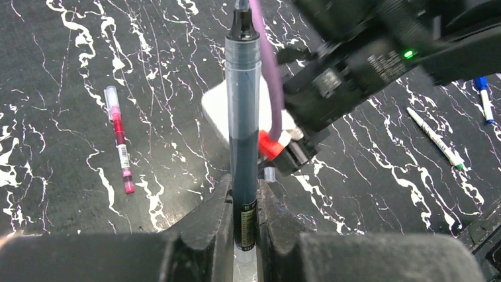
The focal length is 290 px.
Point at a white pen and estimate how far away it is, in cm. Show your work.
Position in the image: (456, 161)
Endpoints: (407, 110), (462, 167)
Span in pixels = sqrt((462 - 407)**2 + (167 - 110)**2) = 79 px
Physical span ~ 12.7 cm
Distance from the camera = focal length * physical span / span in pixels = 290 * 12.7 / 79 = 46.6 cm
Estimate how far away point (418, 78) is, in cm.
53.1
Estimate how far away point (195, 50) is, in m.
0.433
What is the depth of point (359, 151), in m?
0.436
